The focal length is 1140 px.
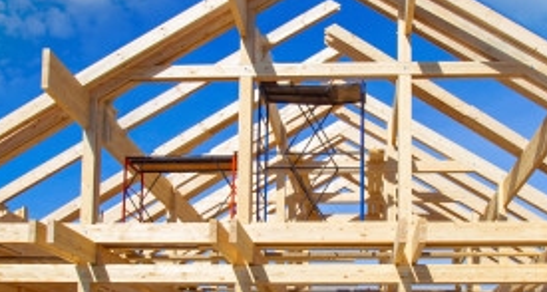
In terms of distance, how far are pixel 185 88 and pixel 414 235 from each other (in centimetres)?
439

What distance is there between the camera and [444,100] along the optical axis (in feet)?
51.7

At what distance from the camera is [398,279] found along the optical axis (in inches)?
541

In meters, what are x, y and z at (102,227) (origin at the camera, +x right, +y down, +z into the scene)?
(-2.08, 0.99, 13.99)

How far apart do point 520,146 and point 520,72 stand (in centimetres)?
189

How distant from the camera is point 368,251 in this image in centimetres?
1567

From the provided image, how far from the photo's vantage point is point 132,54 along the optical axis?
1433cm

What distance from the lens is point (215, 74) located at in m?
14.5

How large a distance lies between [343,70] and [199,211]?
683 cm

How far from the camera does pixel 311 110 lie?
1743 centimetres

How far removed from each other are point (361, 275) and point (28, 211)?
6.26 m

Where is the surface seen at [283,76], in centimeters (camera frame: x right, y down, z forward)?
(13, -88, 1443)

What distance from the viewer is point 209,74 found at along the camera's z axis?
14.5m

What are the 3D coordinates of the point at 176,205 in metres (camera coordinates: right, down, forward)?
(-1.59, 0.97, 18.65)

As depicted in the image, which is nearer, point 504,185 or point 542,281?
point 542,281

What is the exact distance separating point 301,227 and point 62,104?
3211mm

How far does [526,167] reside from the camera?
1526 cm

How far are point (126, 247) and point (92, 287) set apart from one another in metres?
0.67

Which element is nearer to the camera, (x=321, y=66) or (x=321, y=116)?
(x=321, y=66)

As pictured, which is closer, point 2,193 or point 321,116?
point 2,193

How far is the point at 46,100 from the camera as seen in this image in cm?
1394
